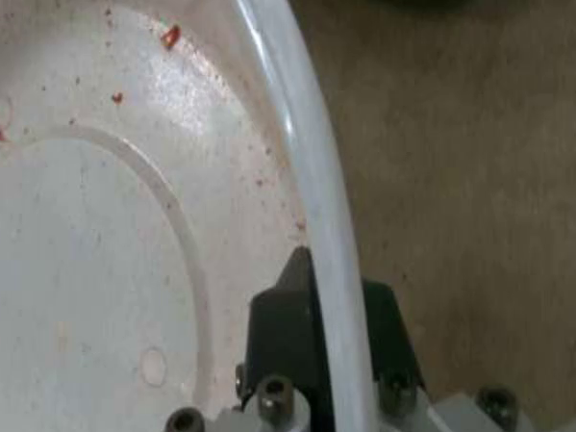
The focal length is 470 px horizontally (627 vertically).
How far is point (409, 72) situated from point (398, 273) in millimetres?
221

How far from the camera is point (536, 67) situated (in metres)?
0.65

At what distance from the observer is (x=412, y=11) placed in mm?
688

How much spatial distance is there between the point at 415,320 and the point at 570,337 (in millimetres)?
202

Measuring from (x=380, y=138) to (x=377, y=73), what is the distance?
72 mm

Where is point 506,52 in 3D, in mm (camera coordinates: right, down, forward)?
(300, -168, 654)

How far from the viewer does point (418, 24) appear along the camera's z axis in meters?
0.69

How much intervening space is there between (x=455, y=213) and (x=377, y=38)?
0.22 metres

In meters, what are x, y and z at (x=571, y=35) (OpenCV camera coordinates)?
(0.376, -0.179, 0.633)

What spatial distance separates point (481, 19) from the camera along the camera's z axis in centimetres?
66.3

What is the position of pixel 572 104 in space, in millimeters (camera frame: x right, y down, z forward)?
(378, -111, 633)

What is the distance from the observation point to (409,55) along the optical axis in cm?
69.1

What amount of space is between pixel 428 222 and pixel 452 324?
0.12 meters

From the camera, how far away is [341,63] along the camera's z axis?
72.0 centimetres

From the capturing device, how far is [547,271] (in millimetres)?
642

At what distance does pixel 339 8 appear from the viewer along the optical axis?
719 mm

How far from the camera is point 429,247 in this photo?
2.249 feet

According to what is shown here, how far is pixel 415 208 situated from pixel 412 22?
0.661ft
